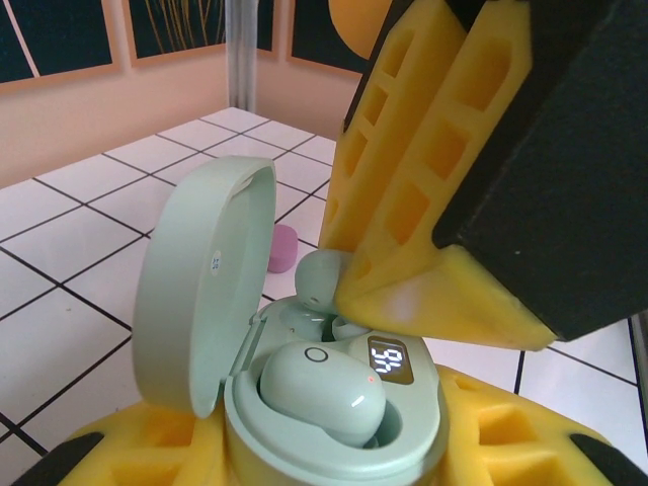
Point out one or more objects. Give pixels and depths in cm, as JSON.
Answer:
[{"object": "mint-green oval case", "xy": [304, 458], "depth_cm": 5.5}]

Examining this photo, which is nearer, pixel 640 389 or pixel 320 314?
pixel 320 314

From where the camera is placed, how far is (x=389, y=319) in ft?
0.274

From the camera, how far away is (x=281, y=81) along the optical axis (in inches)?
30.79

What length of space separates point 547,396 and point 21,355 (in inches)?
16.86

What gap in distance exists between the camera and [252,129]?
0.721 m

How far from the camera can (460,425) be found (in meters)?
0.064

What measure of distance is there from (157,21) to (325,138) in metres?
0.345

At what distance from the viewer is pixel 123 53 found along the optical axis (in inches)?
22.48

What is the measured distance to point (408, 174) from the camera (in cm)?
7.0

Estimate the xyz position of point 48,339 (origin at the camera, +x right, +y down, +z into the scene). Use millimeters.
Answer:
(-223, 77, 322)

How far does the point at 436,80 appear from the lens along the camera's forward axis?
0.080m

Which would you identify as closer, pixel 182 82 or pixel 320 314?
pixel 320 314

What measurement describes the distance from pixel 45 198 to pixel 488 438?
548 millimetres

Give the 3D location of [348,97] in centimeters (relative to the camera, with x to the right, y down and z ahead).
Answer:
(4.9, -27.1, 73.5)

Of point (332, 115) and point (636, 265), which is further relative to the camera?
point (332, 115)

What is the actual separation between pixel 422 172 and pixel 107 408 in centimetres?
30.4

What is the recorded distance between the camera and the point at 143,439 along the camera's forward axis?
0.063m
